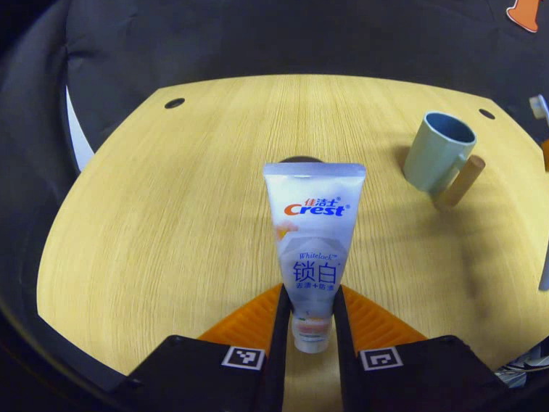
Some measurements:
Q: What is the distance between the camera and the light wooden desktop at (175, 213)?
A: I'd say 288 mm.
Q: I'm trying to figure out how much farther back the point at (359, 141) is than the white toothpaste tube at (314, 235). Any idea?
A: Just about 228 mm.
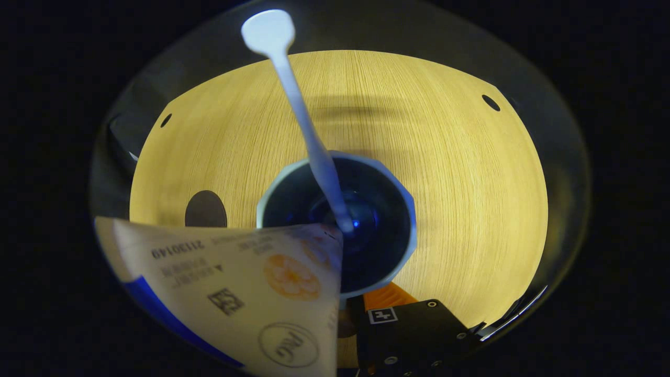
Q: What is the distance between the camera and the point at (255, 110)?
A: I'd say 201 mm.
